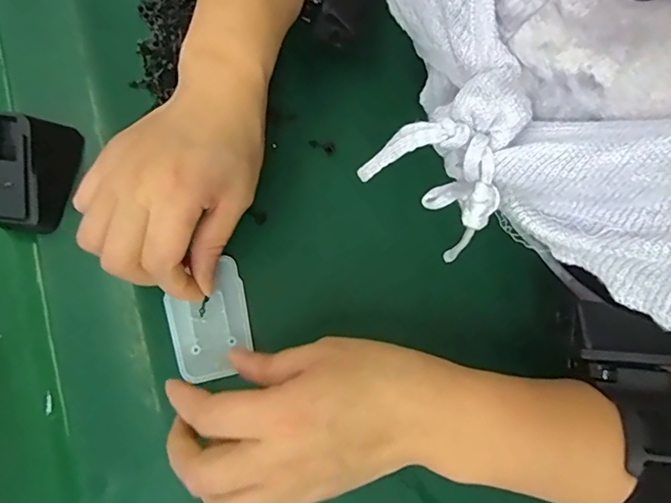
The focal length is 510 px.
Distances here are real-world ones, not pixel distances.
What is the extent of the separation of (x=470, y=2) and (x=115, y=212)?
183mm

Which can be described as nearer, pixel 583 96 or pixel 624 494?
pixel 583 96

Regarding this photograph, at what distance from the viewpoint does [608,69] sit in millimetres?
169

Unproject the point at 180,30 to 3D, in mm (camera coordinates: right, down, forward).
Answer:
(-104, -148, 335)

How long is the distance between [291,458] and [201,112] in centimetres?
17.1

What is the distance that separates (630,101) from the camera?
0.167m

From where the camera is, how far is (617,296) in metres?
0.193

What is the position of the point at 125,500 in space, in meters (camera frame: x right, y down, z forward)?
(-0.112, 0.133, 0.266)

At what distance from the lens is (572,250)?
7.78 inches

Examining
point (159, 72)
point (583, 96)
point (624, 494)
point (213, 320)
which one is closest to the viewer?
point (583, 96)

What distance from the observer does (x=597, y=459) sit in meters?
0.223

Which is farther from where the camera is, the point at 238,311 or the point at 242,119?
the point at 238,311

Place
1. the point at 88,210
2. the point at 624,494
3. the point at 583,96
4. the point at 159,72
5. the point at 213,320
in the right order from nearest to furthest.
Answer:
1. the point at 583,96
2. the point at 624,494
3. the point at 88,210
4. the point at 213,320
5. the point at 159,72

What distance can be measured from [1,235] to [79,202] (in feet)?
0.277

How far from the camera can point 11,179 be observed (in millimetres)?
279

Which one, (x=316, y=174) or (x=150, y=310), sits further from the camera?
(x=316, y=174)

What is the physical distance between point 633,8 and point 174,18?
0.282 m

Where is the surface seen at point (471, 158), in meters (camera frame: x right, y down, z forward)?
(0.049, -0.034, 0.188)

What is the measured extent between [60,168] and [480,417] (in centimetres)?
27.2

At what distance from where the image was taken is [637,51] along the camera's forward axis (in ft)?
0.535

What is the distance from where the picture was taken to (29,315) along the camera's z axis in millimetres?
291

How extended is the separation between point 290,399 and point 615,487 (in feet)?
0.478

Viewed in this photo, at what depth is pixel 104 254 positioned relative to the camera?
248 mm
